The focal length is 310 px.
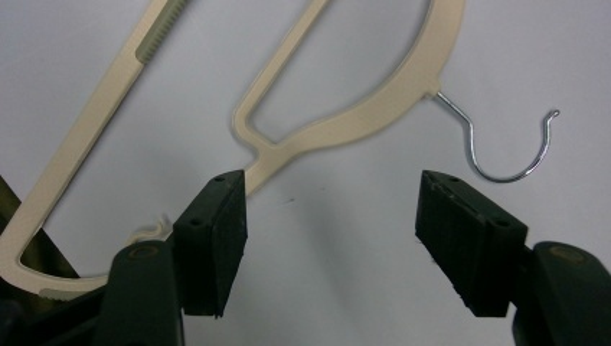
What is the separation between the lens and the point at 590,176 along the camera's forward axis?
0.182 m

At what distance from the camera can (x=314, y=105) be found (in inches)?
6.34

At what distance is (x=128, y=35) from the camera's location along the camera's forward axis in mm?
147

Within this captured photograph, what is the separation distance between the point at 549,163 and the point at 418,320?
12.0cm

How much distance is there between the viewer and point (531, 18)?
16.3 centimetres

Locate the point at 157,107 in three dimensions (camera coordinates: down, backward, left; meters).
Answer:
(-0.032, -0.155, 0.073)

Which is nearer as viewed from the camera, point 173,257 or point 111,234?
point 173,257

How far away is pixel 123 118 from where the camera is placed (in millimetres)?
154

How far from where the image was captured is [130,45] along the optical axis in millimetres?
147

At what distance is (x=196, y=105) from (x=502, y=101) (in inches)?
6.37

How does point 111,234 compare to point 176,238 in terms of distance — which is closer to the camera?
point 176,238

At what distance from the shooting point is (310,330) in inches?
7.30

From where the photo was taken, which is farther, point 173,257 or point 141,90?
point 141,90

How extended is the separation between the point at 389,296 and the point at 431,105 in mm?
112

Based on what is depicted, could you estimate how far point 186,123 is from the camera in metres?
0.157

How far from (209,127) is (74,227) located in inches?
3.52

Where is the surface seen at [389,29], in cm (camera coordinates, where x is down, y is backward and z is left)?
(-7.2, -15.7, -4.3)

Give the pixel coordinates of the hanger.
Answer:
[360, 114]
